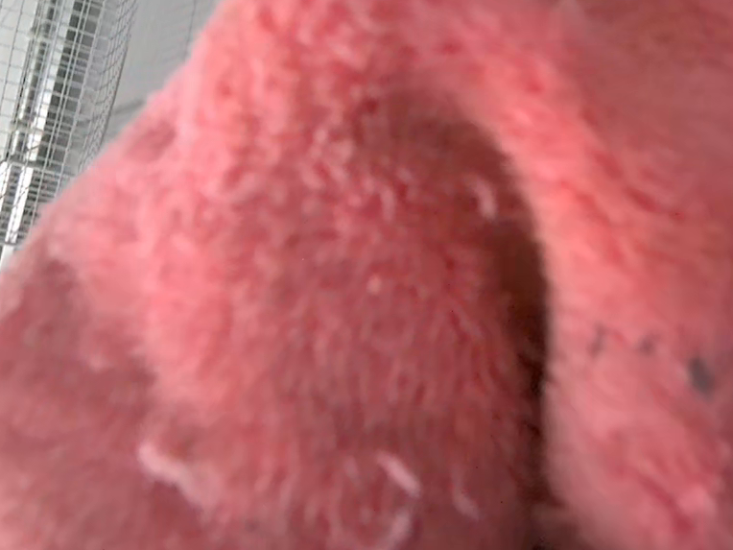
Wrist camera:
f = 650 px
Checking point (18,59) against point (420,100), the farther from the camera turns out to be point (18,59).
From where the picture was taken, point (32,323) is about 6.3 cm away.
The segment joining point (51,47) and point (73,365) has a length of 68.7 cm.
The Euclidean distance from point (32,323) to point (420,100) measures 3.9 cm.
The segment joining point (18,59) and point (461,103) has a length of 72.4 cm.
